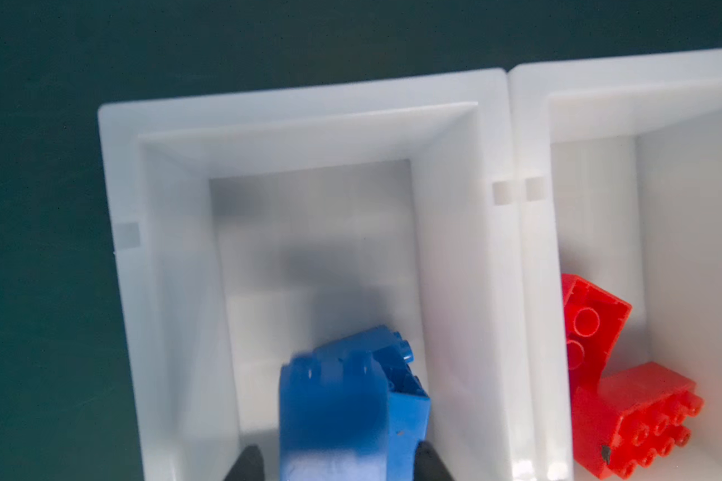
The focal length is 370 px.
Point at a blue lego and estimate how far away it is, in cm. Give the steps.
Pixel: (352, 395)
Edges: (280, 422), (427, 421)
Apparent size = √((427 - 280)² + (422 - 421)²) = 147 px
Actual size ≈ 5.3 cm
Depth = focal length × actual size / apparent size = 370 × 5.3 / 147 = 13.3 cm
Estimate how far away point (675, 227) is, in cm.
18.0
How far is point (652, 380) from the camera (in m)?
0.180
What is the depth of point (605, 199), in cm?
19.6
